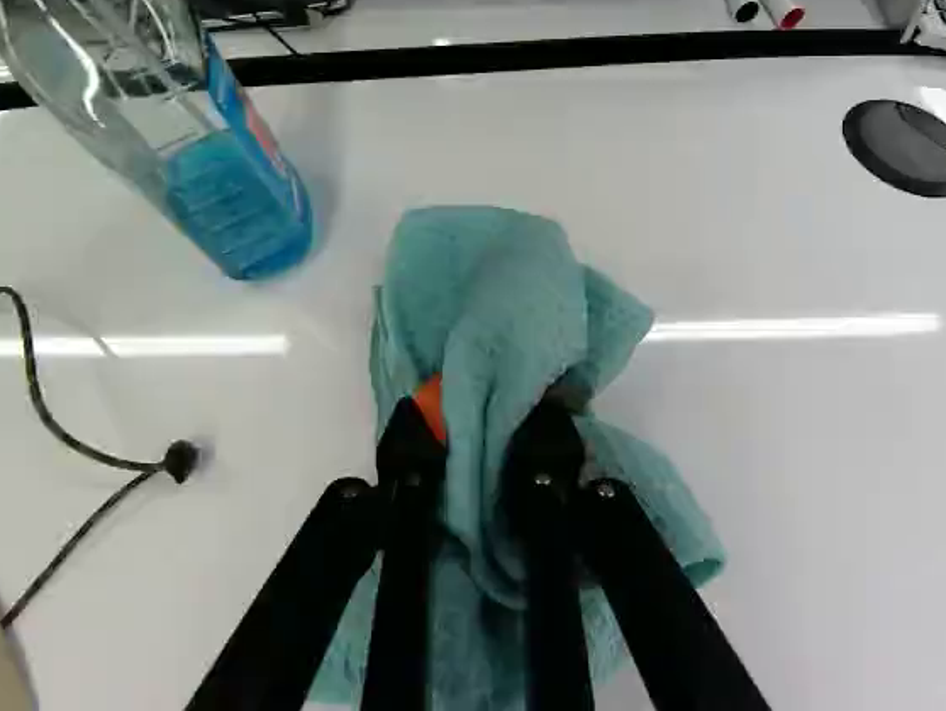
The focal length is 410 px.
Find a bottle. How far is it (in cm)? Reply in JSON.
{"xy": [92, 24], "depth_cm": 12.7}
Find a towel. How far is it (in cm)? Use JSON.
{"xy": [487, 302], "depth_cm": 13.6}
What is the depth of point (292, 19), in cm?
32.4
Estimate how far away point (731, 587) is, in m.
0.18
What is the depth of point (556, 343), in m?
0.14
